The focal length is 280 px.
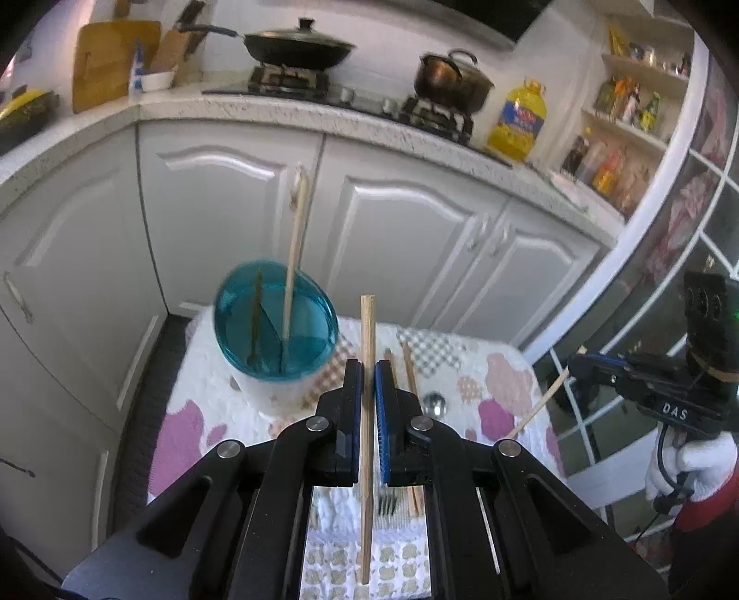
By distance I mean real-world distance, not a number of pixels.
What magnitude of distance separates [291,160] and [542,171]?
106.6cm

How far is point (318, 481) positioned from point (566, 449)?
109.5cm

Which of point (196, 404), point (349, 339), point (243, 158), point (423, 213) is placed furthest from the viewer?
point (423, 213)

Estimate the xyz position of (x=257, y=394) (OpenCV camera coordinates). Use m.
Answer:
(-0.107, 0.092, 0.257)

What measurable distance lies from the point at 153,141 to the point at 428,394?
2.470ft

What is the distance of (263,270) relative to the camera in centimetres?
28.5

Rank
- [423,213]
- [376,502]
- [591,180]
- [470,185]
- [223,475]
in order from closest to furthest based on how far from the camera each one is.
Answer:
[223,475] → [376,502] → [470,185] → [423,213] → [591,180]

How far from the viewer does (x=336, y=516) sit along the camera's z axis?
0.245m

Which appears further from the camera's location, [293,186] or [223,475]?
[293,186]

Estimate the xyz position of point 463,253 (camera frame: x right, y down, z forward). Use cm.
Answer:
(25.9, -13.0, 71.7)

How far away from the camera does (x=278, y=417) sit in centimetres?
31.3

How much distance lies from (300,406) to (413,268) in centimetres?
52.5

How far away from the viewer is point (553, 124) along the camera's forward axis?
87.2 centimetres

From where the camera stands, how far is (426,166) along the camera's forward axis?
0.544 m

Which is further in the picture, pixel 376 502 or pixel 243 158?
pixel 243 158

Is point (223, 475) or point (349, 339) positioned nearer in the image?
point (223, 475)

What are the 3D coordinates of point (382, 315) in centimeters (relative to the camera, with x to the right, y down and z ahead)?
(5.2, 4.2, 88.6)

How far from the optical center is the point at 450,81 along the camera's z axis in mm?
561

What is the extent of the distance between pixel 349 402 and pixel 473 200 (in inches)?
25.02

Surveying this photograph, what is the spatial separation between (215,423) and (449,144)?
0.630 metres

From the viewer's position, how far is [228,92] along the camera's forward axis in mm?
442

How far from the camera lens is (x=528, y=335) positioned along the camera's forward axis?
3.354ft

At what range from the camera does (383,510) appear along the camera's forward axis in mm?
262
